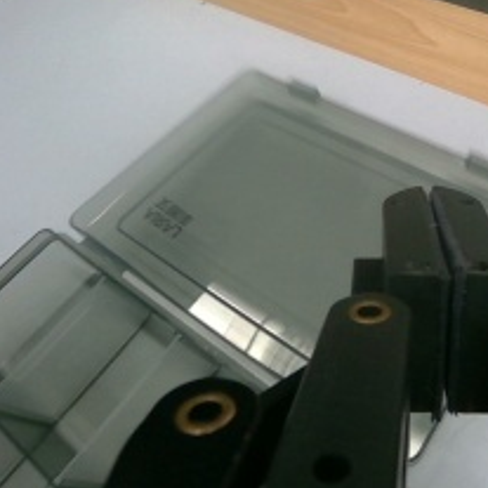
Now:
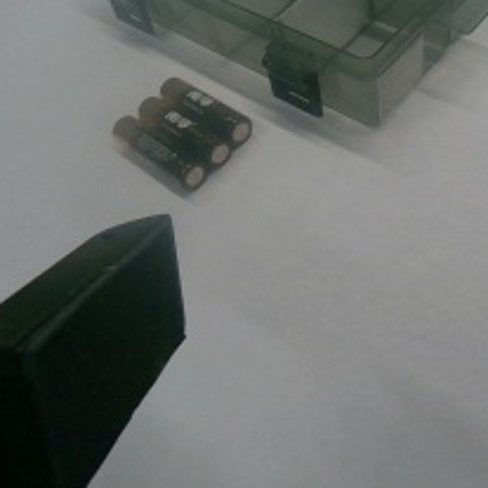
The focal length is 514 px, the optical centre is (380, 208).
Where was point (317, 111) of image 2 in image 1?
out of view
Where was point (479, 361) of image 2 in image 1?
out of view
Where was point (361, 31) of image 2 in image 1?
out of view
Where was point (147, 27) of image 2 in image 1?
out of view
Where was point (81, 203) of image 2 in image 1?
out of view
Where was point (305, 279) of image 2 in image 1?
out of view
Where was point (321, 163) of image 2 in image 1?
out of view
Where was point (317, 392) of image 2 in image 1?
out of view
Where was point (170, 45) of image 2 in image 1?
out of view
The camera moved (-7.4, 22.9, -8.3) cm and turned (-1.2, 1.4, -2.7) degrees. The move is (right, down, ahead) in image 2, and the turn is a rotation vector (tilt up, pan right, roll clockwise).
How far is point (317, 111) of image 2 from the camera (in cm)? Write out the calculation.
In image 1: out of view, so can't triangulate
Estimated depth ≈ 22.9 cm
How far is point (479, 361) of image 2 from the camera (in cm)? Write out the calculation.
In image 1: out of view, so can't triangulate
Estimated depth ≈ 17.6 cm
